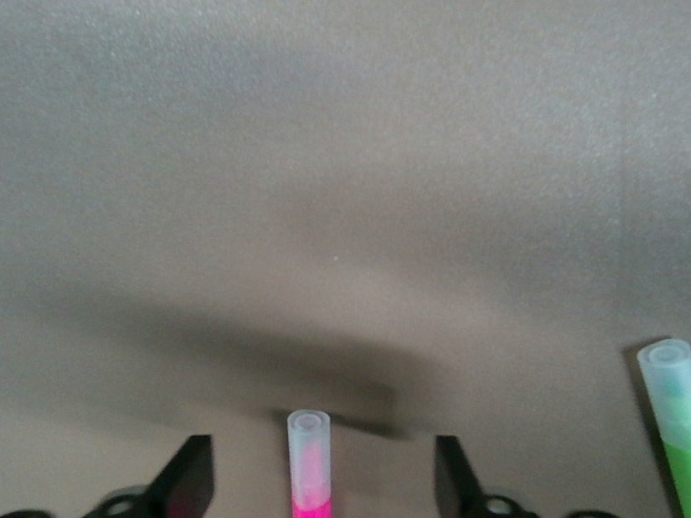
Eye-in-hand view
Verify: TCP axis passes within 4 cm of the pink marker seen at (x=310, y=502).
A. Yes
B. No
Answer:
A
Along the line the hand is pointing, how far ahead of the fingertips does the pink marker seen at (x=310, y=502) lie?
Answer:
0.5 in
